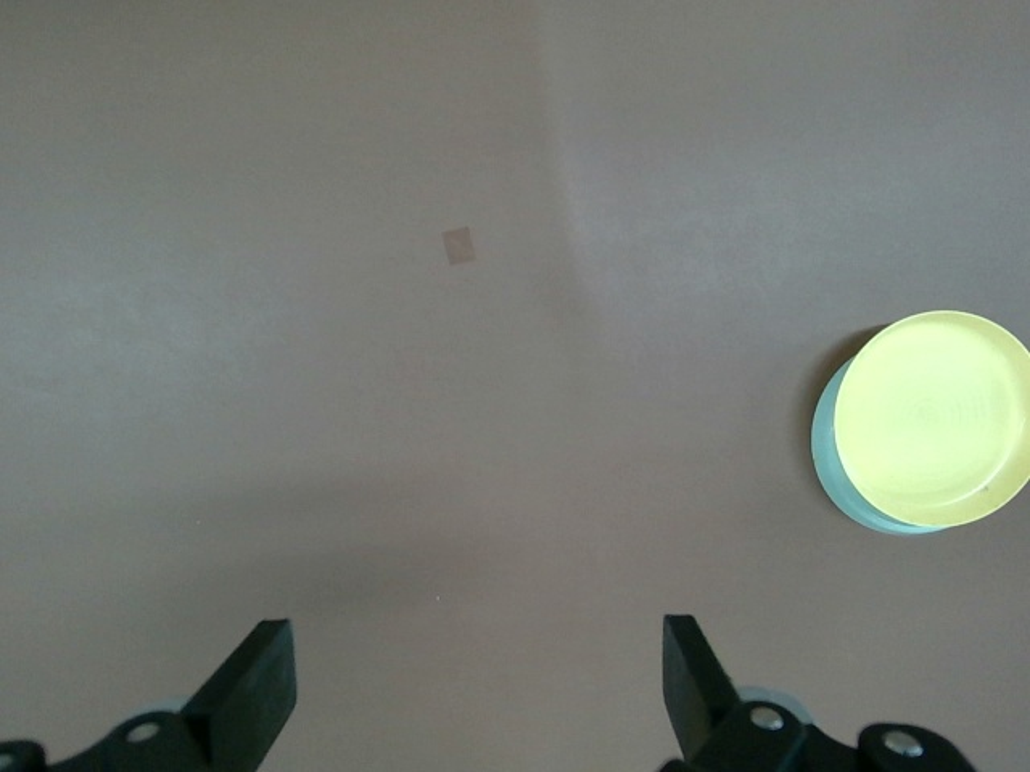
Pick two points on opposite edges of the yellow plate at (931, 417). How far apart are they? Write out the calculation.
Real size: about 18.6 cm
Edges: (931, 312), (931, 525)
Size in pixels = 525 - 312 = 213 px
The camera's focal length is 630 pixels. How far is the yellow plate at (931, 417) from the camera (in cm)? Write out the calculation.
Depth = focal length * real size / size in pixels = 630 * 18.6 / 213 = 55.0 cm
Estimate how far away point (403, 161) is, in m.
0.546
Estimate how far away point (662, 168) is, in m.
0.547
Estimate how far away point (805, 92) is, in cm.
54.2
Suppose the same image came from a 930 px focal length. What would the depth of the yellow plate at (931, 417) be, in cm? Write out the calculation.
Depth = focal length * real size / size in pixels = 930 * 18.6 / 213 = 81.2 cm
